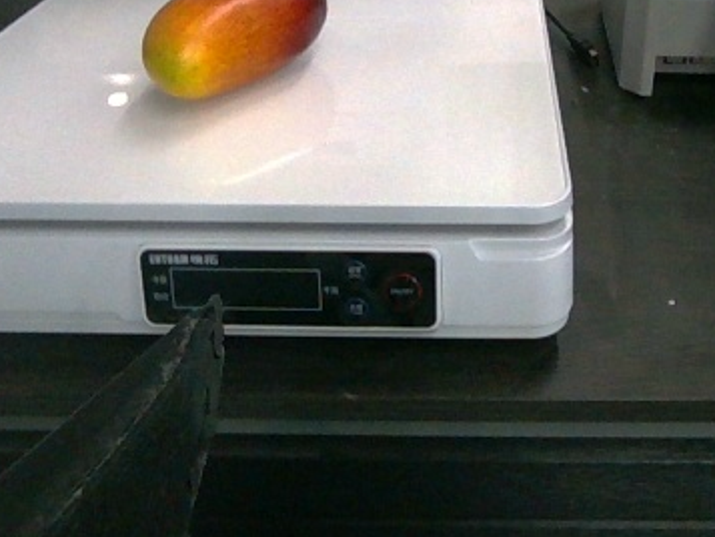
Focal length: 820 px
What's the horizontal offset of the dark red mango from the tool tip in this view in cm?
Left by 13.2 cm.

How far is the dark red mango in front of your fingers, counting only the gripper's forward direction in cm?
About 30.6 cm.

